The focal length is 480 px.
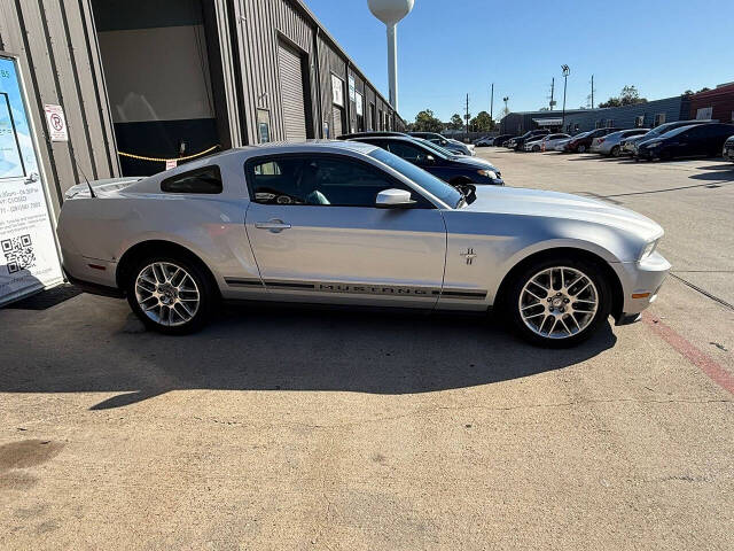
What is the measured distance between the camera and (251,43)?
31.7ft

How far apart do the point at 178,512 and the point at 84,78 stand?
575 centimetres

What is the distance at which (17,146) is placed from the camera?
16.2 ft

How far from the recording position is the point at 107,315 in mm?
4633

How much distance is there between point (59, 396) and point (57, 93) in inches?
158

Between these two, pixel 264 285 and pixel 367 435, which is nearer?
pixel 367 435

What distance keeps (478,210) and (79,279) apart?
3505mm

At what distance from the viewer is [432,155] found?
29.7 feet

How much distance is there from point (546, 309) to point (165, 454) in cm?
274

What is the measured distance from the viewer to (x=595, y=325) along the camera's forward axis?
357 cm

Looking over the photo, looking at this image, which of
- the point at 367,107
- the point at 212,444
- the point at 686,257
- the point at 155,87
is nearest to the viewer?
the point at 212,444

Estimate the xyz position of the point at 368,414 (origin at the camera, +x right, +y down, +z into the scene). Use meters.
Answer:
(0.01, 0.84, 2.89)

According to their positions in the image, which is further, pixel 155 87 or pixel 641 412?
pixel 155 87

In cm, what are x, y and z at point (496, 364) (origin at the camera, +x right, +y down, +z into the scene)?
(93, 64, 345)

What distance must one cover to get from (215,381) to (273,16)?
10.3 meters

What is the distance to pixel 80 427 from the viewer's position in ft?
9.29

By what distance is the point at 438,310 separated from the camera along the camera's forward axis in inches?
147

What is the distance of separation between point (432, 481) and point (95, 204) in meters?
3.53

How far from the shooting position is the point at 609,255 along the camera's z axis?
3418mm

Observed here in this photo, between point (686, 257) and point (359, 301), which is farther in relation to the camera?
point (686, 257)

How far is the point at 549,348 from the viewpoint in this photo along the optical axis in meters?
3.65

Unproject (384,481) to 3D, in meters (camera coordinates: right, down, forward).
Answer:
(0.09, 1.01, 2.34)

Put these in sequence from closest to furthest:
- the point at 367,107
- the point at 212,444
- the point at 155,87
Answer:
the point at 212,444, the point at 155,87, the point at 367,107
